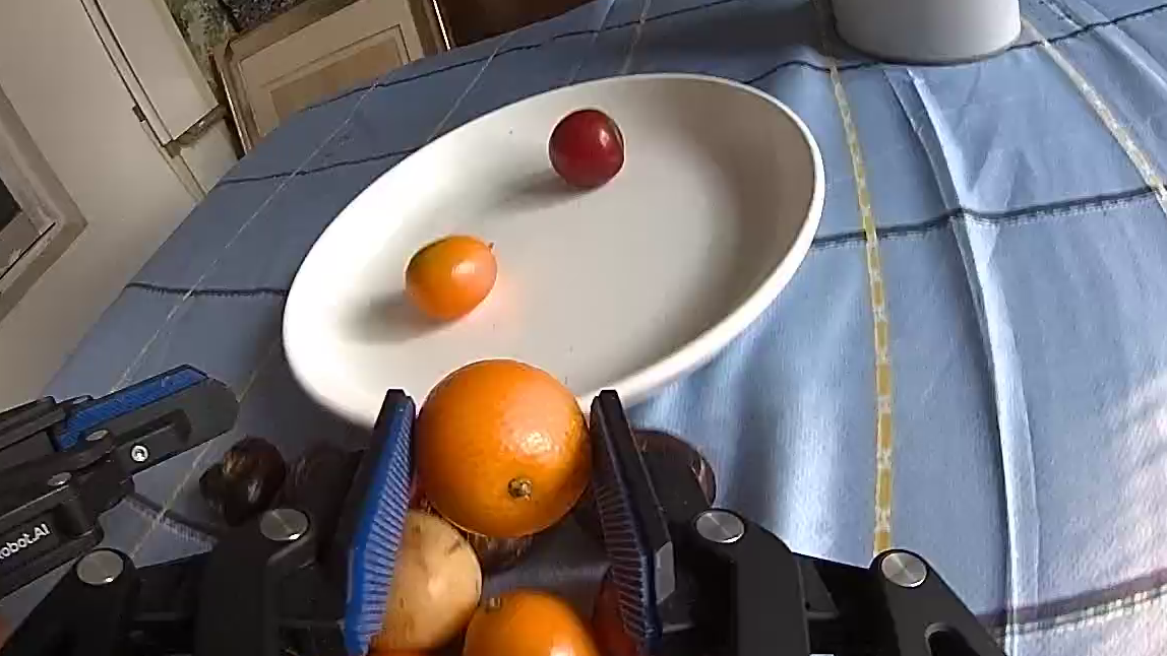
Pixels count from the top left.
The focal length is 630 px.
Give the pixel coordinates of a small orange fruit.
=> column 450, row 277
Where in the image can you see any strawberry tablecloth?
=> not in view
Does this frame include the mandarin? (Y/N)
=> Y
